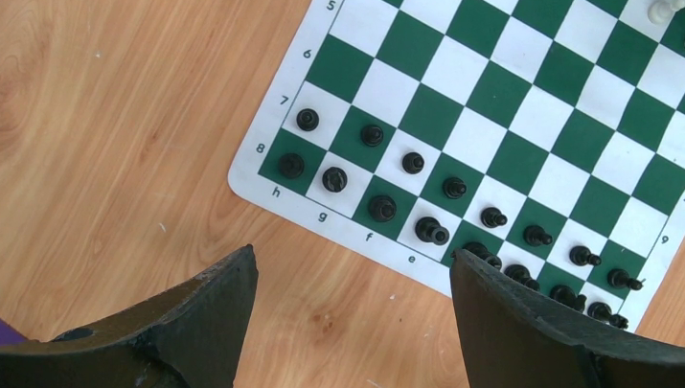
What's the distance to the spot at [48, 110] from the camera position, in inches?

Roughly 11.5 inches.

Give me the range from the camera to the spot at [38, 15]. Report lengths in inches.

About 11.4 inches.

Tell me how far into the scene the spot at [368, 220] sits, measured from the camera. Report lengths in inches.

11.9 inches or so.

